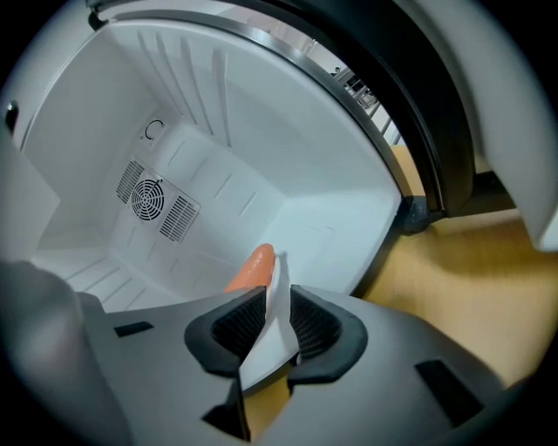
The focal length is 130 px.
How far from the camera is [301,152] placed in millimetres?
105

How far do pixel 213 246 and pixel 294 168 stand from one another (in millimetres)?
190

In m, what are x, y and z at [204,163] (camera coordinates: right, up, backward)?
(-0.126, 0.096, -0.196)

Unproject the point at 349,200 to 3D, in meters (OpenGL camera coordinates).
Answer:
(0.061, 0.016, -0.105)

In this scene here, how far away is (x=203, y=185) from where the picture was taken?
0.662 feet

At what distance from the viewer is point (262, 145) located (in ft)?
0.43

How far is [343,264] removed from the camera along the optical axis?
8.0 centimetres

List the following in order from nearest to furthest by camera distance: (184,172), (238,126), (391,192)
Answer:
(391,192) → (238,126) → (184,172)

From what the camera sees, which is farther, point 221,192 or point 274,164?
point 221,192

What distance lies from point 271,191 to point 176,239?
0.637 ft

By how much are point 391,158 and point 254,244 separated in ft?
0.74

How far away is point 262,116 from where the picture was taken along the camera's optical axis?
3.40 inches

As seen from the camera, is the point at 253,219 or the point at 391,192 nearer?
the point at 391,192

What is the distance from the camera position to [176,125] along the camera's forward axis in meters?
0.17

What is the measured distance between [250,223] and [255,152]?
4.85 inches

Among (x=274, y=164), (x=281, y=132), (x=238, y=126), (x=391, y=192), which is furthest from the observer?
(x=274, y=164)

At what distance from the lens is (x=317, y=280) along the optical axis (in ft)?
0.30

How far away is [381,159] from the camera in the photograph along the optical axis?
0.214ft

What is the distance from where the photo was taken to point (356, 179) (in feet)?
0.30

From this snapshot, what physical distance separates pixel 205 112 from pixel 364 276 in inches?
8.88

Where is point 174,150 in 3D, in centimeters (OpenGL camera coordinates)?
(-18.0, 12.0, -17.6)

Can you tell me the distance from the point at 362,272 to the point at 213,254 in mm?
232

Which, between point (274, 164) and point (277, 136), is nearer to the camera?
point (277, 136)
